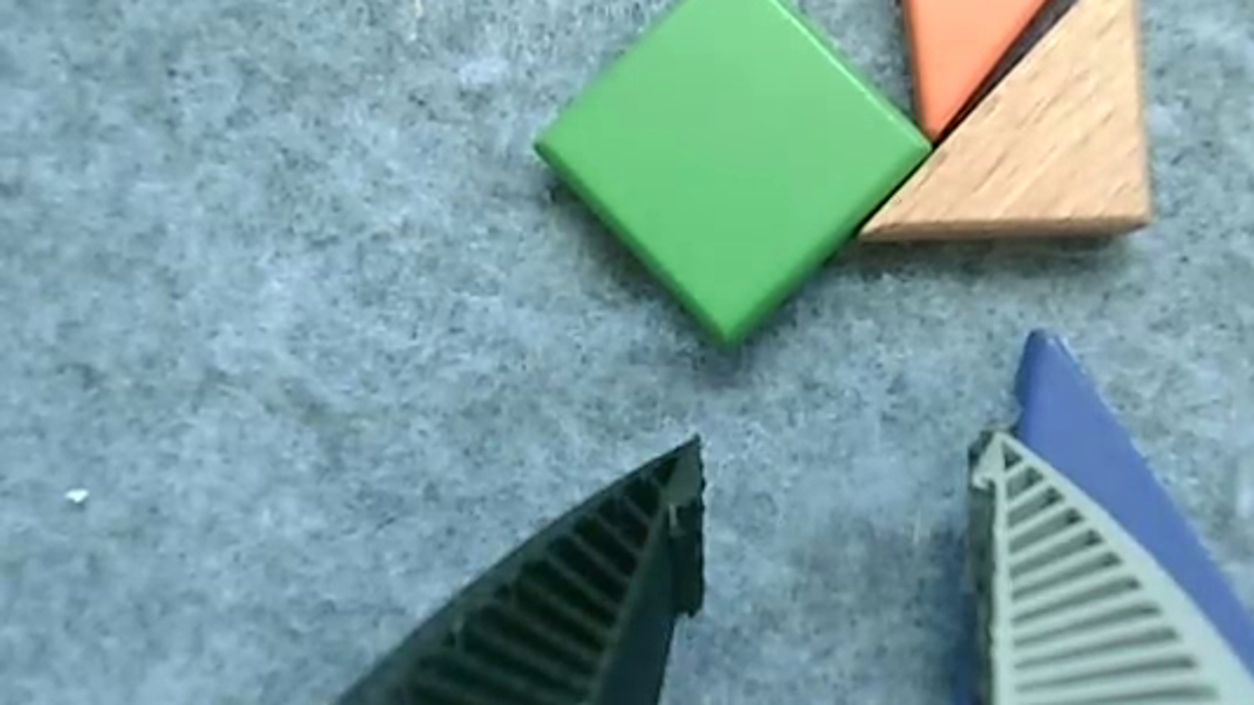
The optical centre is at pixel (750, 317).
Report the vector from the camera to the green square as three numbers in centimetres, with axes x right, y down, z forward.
[-0.3, -2.0, 12.8]
